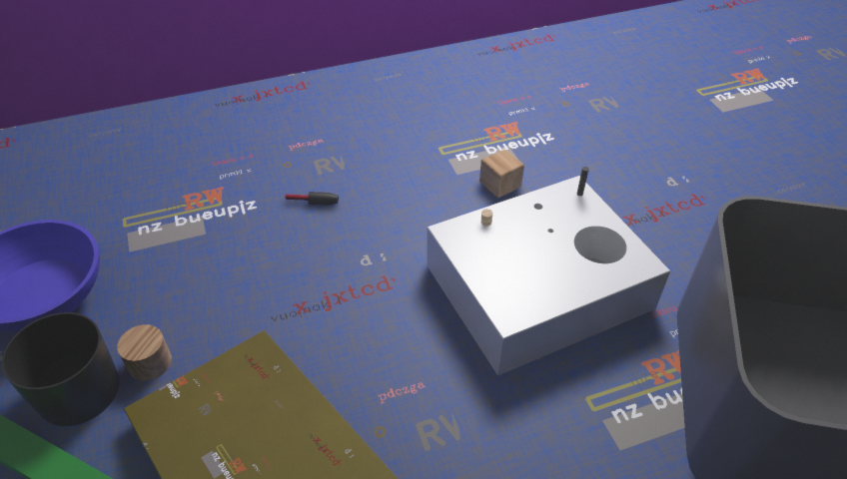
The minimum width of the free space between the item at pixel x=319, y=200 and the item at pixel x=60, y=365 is 7 inches.
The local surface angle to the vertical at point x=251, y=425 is 77 deg.
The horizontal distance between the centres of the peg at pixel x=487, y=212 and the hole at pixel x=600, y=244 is 3 inches.
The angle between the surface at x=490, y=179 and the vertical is 0 deg.
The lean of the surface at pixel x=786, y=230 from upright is 0 deg.
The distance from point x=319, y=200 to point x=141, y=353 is 7 inches.
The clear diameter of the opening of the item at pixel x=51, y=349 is 2 inches.
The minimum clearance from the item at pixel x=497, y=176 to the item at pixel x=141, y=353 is 10 inches.
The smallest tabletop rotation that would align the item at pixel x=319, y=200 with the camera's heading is 86 deg.
